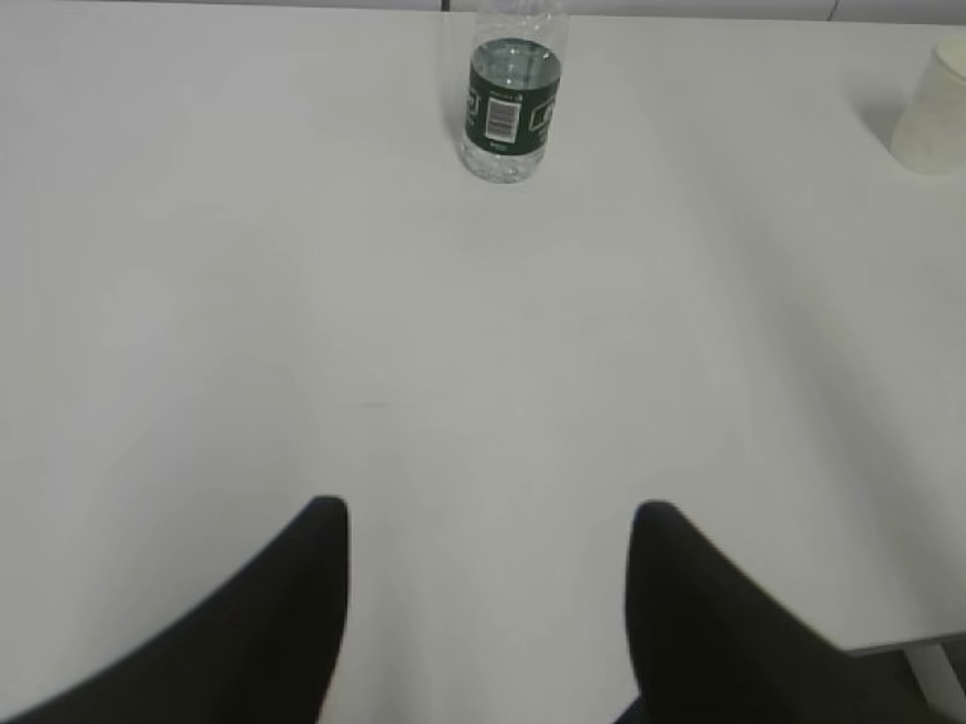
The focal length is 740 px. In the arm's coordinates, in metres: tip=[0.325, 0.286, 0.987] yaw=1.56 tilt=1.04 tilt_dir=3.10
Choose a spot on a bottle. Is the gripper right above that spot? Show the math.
Bottle: at (521, 33)
Going straight down, the gripper lands: below the picture
Gap right in the picture: about 0.026 m
Gap up in the picture: about 0.390 m
Picture right, in the arm's axes = (cos(yaw), sin(yaw)) = (cos(1.56), sin(1.56)) = (0.011, 1.000)
Picture up, in the arm's axes = (-sin(yaw), cos(yaw)) = (-1.000, 0.011)
Move = gap right * picture right + gap up * picture up = 0.026 * (0.011, 1.000) + 0.390 * (-1.000, 0.011) = (-0.390, 0.030) m
Target = tip + move = (0.325, 0.286) + (-0.390, 0.030) = (-0.065, 0.316) m
Length of the move = sqrt((-0.390)^2 + 0.030^2) = 0.391 m
Lined up (within 0.02 m)? 0.391 >= 0.02, so no
